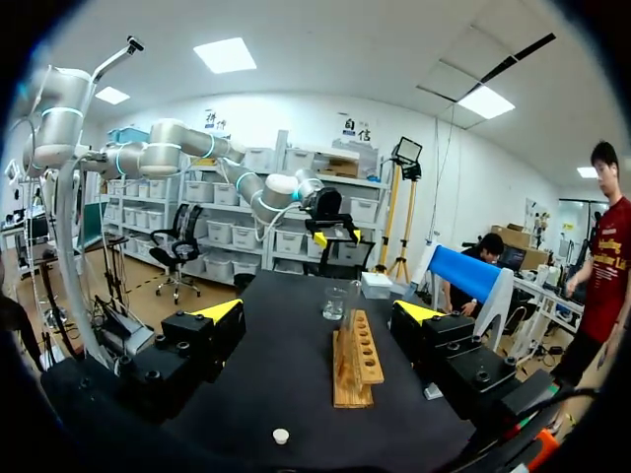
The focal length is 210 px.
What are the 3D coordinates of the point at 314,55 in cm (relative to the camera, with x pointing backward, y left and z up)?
(-158.7, 5.8, 181.3)

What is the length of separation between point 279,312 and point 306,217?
152.7 centimetres

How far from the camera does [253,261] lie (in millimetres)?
2249

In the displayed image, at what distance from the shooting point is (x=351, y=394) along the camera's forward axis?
0.923 ft

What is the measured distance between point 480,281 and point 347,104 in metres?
2.751

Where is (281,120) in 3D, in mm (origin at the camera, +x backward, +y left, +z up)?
(-2432, 500, 1445)

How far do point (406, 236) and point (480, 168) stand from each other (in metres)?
1.922

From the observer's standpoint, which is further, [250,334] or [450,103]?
[450,103]

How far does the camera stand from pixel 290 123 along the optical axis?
95.87 inches

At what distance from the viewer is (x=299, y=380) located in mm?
321

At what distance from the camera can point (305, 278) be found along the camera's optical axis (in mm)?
908

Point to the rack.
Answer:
(355, 360)

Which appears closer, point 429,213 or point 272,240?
point 272,240

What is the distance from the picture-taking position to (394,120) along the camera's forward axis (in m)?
2.407

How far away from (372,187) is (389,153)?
21.76 inches

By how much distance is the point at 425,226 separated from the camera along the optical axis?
2.551 meters

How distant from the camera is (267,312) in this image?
1.858ft

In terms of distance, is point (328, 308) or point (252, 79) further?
point (252, 79)
